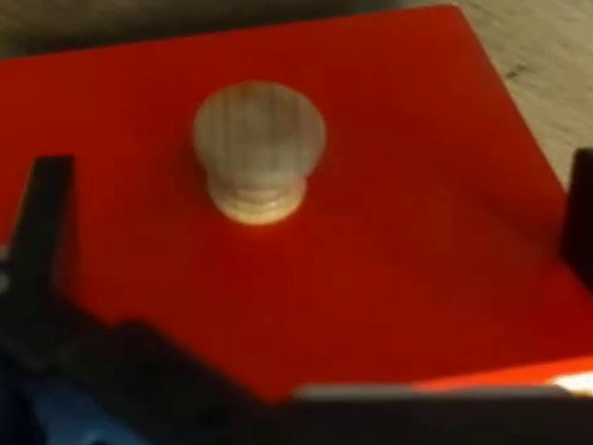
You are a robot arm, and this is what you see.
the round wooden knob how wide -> approximately 2.4 centimeters
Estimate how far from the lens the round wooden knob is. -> approximately 16.6 centimeters
